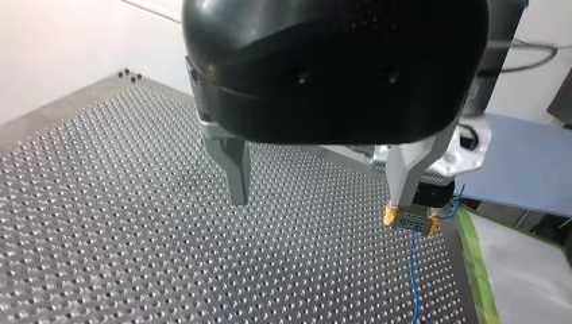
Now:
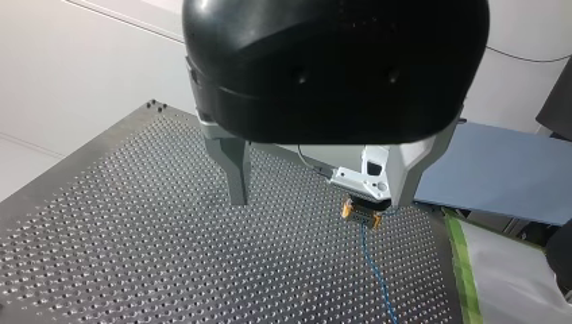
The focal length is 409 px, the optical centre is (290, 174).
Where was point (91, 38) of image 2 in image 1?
[68, 12]
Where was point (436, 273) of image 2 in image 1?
[445, 268]
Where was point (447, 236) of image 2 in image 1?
[456, 229]
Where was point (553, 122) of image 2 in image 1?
[565, 113]
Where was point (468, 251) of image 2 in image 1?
[480, 245]
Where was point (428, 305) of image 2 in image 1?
[437, 304]
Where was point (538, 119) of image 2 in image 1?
[550, 111]
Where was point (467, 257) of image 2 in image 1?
[479, 251]
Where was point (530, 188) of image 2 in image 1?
[546, 179]
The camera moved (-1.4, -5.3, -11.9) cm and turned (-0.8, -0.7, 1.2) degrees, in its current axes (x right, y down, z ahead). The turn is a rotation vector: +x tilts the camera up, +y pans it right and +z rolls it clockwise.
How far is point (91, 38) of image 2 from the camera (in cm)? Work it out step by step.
Same point in image 1: (68, 12)
Lens distortion: small
Without the rotation = (68, 12) rotated by (0.8, 0.7, -1.2) degrees = (70, 11)
Parallax in y = 11 - 38 = -27 px
Pixels from centre = 11 - 174 = -163 px
Depth = (focal length × move down - pixels from centre × move ahead) / parallax = (409 × (-5.3) - (-163) × (-11.9)) / (-27) = (-2167.7 - 1939.7) / (-27) = -4107.4 / (-27) = 152.1 cm
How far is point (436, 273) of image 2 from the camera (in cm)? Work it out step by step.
Same point in image 1: (445, 268)
Lens distortion: small
Without the rotation = (445, 268) rotated by (0.8, 0.7, -1.2) degrees = (452, 259)
Parallax in x = 452 - 436 = 16 px
Pixels from centre = 452 - 290 = 162 px
Depth = (focal length × move right - pixels from centre × move ahead) / parallax = (409 × (-1.4) - 162 × (-11.9)) / 16 = (-572.6 - (-1927.8)) / 16 = 1355.2 / 16 = 84.7 cm
